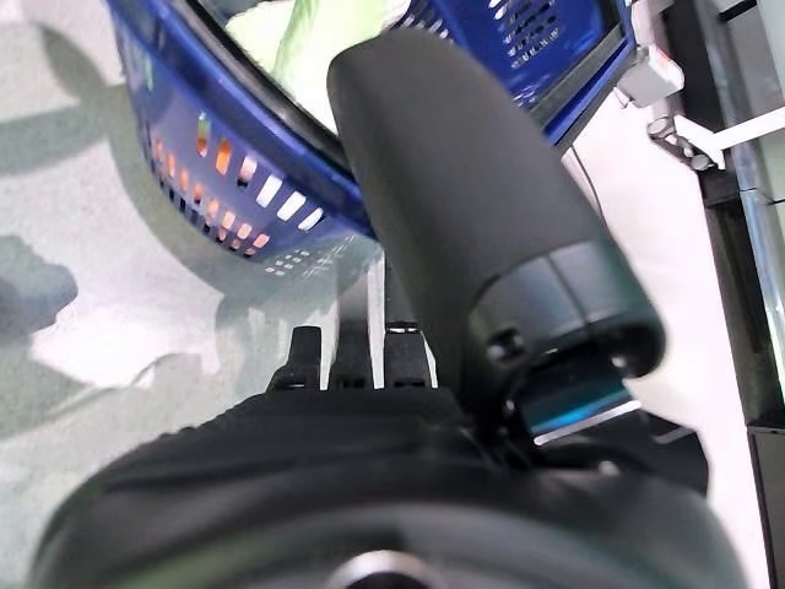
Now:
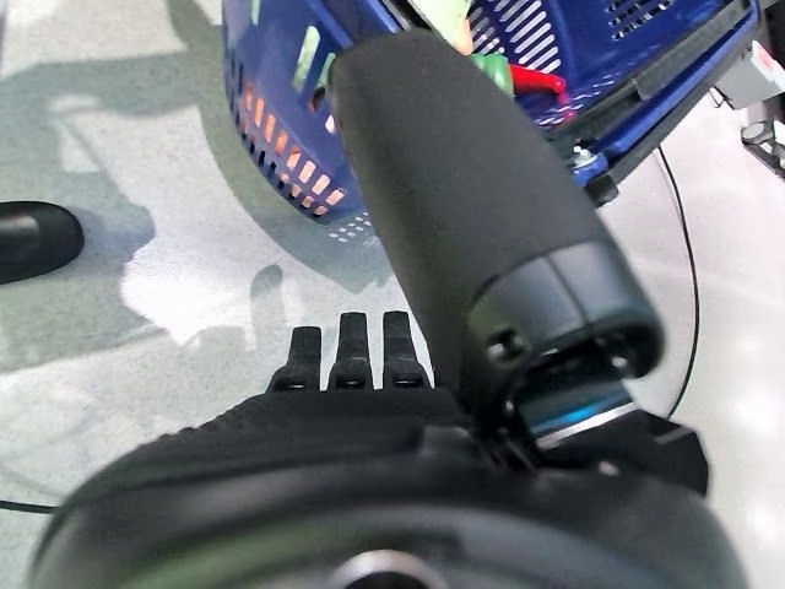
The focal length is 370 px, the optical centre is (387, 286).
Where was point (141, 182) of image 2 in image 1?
[54, 240]
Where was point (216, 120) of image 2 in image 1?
[132, 167]
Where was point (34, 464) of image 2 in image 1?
out of view
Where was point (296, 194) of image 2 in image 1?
[223, 238]
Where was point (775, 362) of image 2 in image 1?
[699, 333]
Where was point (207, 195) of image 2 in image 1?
[130, 245]
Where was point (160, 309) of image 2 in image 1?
[92, 368]
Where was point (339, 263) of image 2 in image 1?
[278, 296]
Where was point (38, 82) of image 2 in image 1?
out of view
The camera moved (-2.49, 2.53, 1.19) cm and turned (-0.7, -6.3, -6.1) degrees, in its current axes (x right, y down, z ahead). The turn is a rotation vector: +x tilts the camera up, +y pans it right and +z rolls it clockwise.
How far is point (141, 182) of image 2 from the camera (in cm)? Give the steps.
Match in image 1: (54, 240)
Lens distortion: small
Without the rotation = (54, 240) rotated by (0.7, 6.3, 6.1) degrees = (127, 209)
Shift in y = 209 - 182 = 27 px
Pixels from centre = 209 - 286 = -77 px
Depth = (focal length · move down - pixels from centre · move ahead) / shift = (370 · 2.53 - (-77) · 1.19) / 27 = (936.1 - (-91.63)) / 27 = 1027.73 / 27 = 38.1 cm
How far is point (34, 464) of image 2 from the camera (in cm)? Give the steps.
Match in image 1: out of view, so can't triangulate
Estimated depth ≈ 33.1 cm
